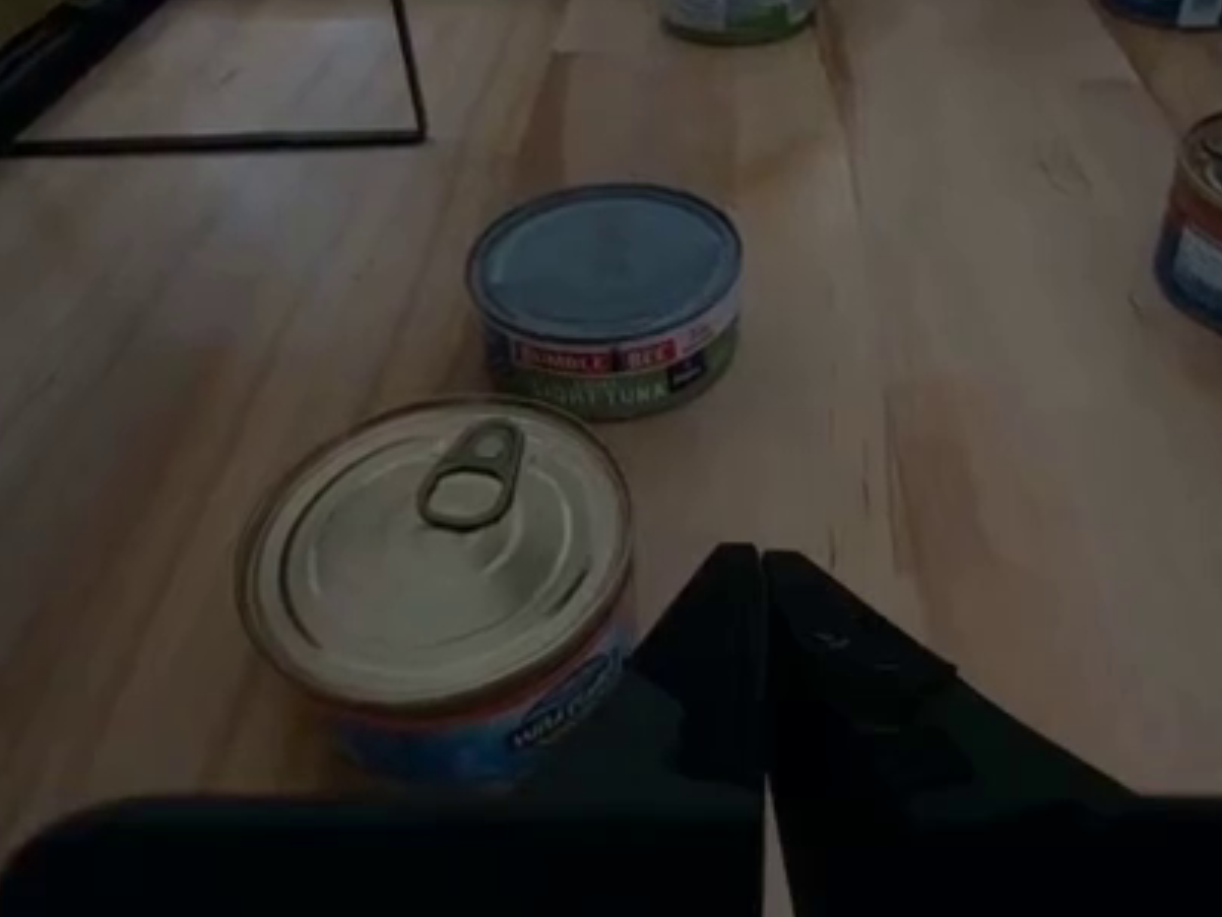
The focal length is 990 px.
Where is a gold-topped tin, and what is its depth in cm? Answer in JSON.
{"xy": [437, 559], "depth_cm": 21.4}
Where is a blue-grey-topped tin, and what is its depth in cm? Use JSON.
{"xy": [604, 284], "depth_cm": 29.7}
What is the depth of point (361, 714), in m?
0.195
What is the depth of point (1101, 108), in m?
0.429
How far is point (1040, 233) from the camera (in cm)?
36.1
